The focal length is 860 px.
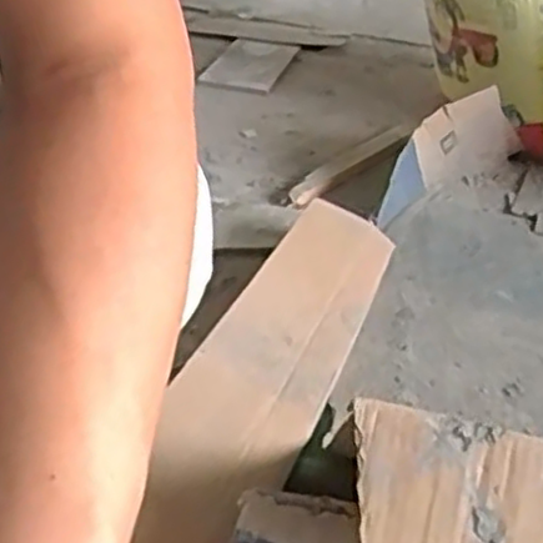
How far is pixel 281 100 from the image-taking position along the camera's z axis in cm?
142.6

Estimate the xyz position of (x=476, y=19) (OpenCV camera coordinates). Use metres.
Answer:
(0.298, -0.366, 1.197)

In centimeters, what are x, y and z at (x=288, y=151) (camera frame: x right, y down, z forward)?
(2.7, -18.1, 128.5)

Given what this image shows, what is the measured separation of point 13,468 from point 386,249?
0.74 m

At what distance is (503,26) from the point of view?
1.20 m

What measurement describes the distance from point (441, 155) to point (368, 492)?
0.77 metres

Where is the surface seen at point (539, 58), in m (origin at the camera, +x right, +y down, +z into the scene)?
(0.391, -0.309, 1.195)

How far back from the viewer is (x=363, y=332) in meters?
0.87

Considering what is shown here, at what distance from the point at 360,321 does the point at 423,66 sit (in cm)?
92.5

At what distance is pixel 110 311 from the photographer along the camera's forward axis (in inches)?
12.32

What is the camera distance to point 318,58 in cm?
165.0

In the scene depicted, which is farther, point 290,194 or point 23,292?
point 290,194

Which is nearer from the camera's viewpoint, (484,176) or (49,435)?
(49,435)

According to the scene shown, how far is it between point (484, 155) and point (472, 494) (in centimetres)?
82.7

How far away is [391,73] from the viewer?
1686 mm

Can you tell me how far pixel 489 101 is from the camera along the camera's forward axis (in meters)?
1.15

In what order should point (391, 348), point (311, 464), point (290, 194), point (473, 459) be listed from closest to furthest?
point (473, 459)
point (311, 464)
point (391, 348)
point (290, 194)

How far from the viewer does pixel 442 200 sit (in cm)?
114.4

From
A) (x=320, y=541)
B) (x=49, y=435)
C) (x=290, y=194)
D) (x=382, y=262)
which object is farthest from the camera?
(x=290, y=194)

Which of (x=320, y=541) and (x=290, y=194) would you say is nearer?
(x=320, y=541)

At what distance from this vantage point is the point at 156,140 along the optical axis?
1.125 feet

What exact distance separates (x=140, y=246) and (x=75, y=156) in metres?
0.04

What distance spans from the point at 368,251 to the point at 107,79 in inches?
25.94
